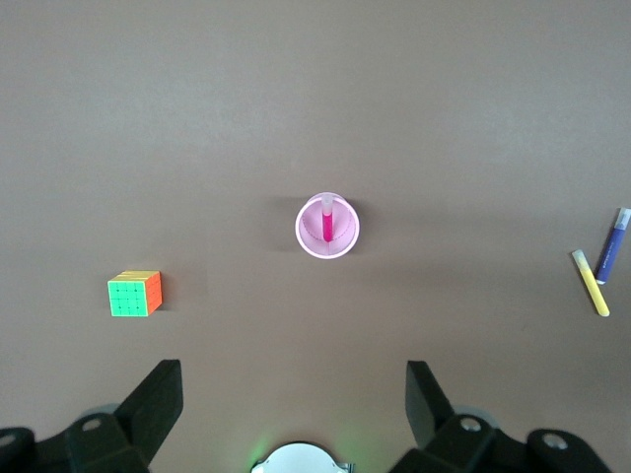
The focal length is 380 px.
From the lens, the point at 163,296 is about 66.8 cm away.
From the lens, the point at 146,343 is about 68.8 cm away.
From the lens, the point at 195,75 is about 59.0 cm away.
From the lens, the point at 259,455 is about 73.7 cm away.
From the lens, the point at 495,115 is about 59.9 cm away.
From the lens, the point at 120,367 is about 69.9 cm away.
